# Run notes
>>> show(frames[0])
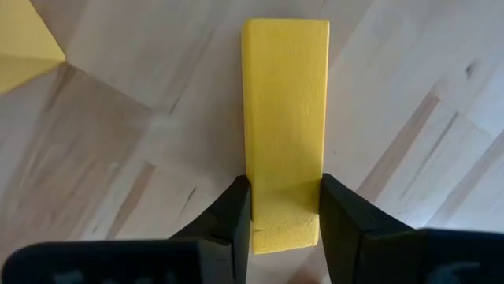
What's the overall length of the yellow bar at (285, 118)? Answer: Approx. 3.4 in
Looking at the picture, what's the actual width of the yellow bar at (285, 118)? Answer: Approx. 1.2 in
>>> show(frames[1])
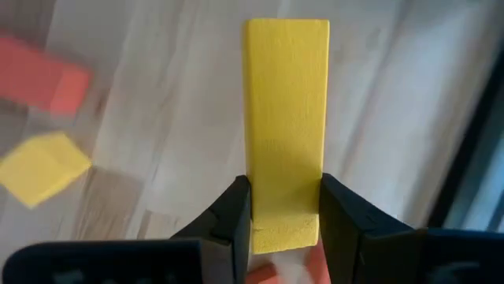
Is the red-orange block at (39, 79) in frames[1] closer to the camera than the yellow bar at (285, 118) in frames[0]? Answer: No
